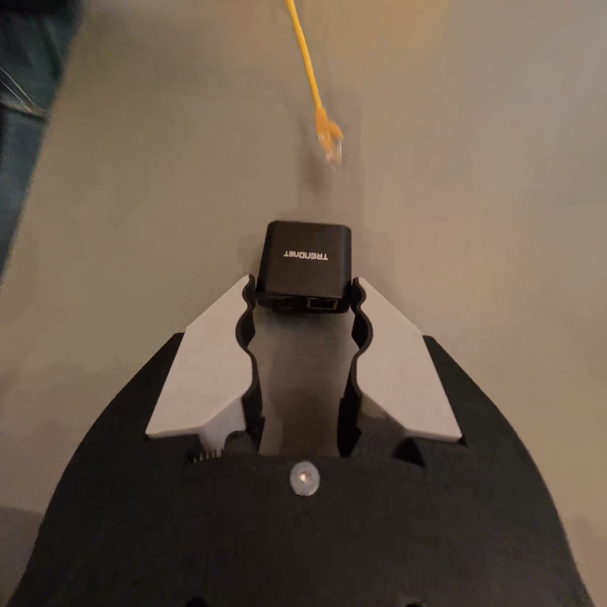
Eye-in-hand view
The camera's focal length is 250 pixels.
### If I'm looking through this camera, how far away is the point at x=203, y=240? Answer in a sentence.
That's 17.6 cm.

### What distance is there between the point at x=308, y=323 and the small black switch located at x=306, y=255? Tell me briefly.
Looks like 4.5 cm.

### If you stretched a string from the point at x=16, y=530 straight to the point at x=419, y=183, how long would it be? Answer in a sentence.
It's about 32.0 cm.

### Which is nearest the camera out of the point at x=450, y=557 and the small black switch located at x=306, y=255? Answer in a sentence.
The point at x=450, y=557 is nearer.

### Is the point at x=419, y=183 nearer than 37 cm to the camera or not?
yep

